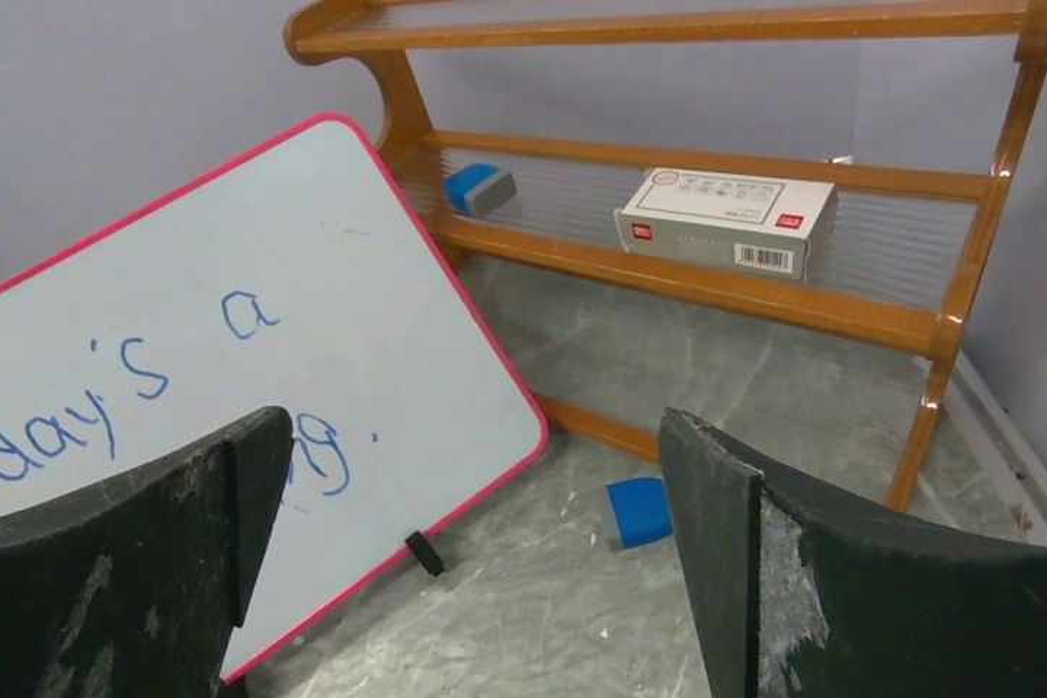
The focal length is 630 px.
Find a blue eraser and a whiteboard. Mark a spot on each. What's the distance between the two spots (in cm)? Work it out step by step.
Blue eraser: at (480, 185), depth ~ 49.8 cm
Whiteboard: at (266, 294), depth ~ 43.9 cm
Difference across the image ~ 17.3 cm
Depth difference = 49.8 - 43.9 = 5.9 cm
Distance = sqrt(difference across the image**2 + depth difference**2) = sqrt(17.3**2 + 5.9**2) = 18.3 cm
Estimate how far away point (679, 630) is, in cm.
39.3
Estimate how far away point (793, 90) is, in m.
0.65
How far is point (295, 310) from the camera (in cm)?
44.3
